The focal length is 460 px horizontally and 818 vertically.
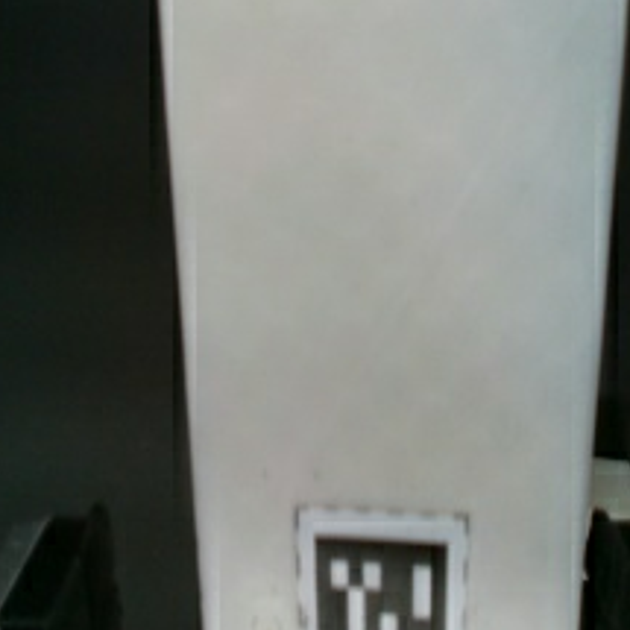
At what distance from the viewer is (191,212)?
0.214ft

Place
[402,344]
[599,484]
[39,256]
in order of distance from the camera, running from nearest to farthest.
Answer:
1. [402,344]
2. [599,484]
3. [39,256]

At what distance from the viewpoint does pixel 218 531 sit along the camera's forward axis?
7.3 centimetres

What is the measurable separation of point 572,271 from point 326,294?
3.2 centimetres

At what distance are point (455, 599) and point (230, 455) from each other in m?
0.036

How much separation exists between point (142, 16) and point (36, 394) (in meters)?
0.148

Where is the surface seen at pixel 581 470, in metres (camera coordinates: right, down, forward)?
(0.037, 0.012, 0.064)

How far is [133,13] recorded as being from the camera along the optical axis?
22.9 centimetres

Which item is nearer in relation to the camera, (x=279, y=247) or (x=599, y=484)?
(x=279, y=247)

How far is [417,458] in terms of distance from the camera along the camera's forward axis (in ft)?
0.218

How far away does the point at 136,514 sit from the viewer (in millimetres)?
281

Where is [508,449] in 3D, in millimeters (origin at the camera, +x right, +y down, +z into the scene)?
(27, 11, 65)

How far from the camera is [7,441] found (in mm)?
294

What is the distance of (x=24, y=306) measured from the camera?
0.899 ft

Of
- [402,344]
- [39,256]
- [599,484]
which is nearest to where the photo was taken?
[402,344]

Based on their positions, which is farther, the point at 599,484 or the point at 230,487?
the point at 599,484

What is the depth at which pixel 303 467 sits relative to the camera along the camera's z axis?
6.9cm

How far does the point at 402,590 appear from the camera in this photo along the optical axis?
0.231 feet

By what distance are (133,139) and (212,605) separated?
0.198 metres

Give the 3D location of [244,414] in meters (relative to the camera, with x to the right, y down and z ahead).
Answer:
(-0.010, 0.008, 0.069)

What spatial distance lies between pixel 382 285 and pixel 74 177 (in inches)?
9.35

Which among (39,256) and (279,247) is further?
(39,256)

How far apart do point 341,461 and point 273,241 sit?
0.068 feet
